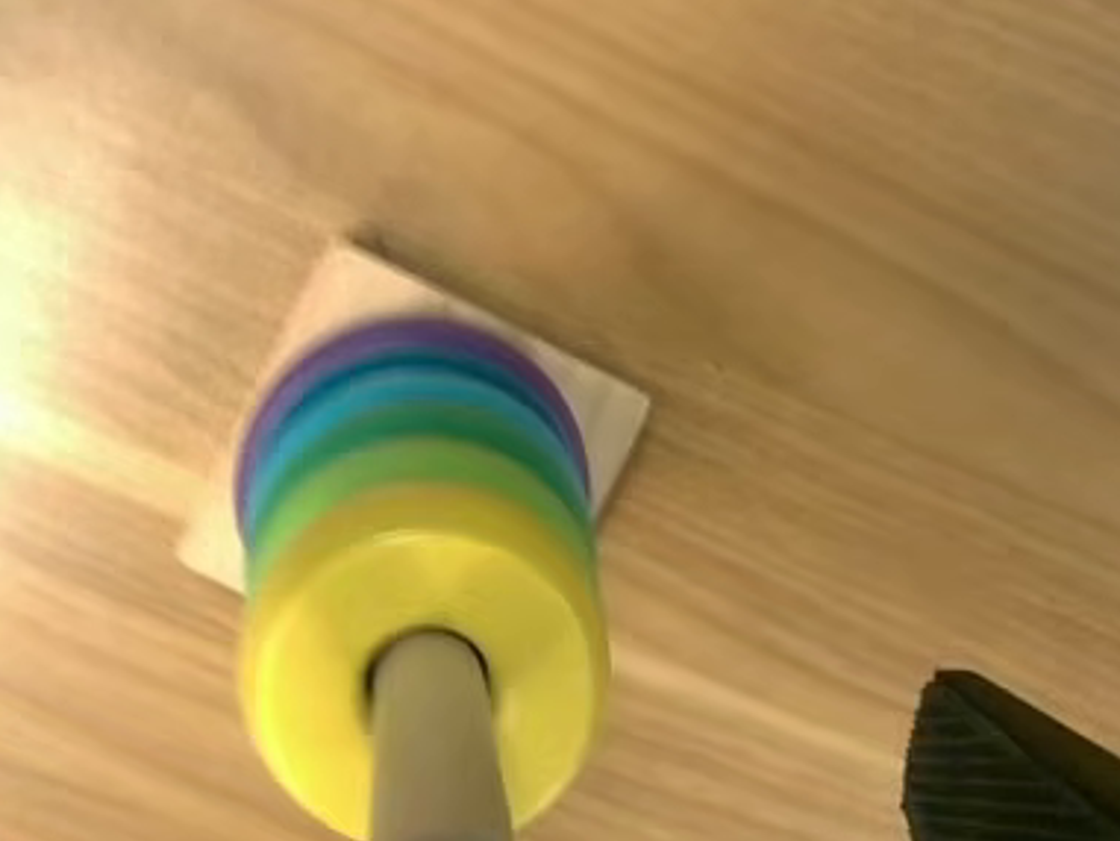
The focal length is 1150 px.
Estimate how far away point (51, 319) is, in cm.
27.9
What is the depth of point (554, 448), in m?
0.205
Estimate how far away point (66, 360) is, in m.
0.280
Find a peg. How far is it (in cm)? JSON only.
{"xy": [439, 786], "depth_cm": 11.5}
